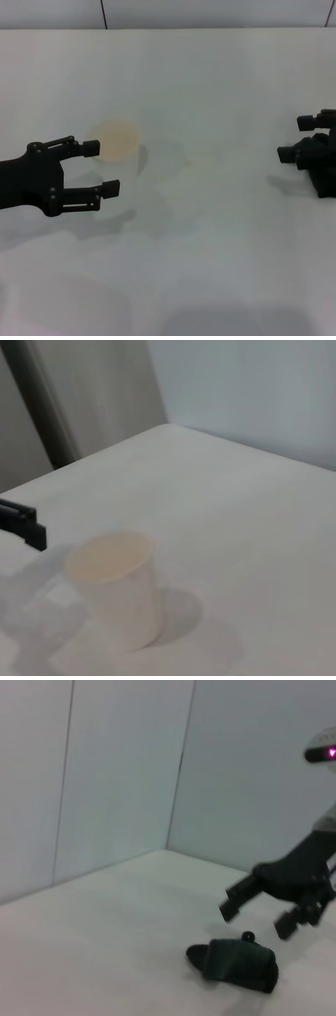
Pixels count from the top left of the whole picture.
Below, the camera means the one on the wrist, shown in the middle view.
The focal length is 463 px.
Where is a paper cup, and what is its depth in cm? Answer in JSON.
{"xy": [117, 590], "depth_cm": 34.3}
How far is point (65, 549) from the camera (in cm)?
55.6
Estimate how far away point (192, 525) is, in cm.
53.6
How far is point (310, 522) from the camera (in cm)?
48.4
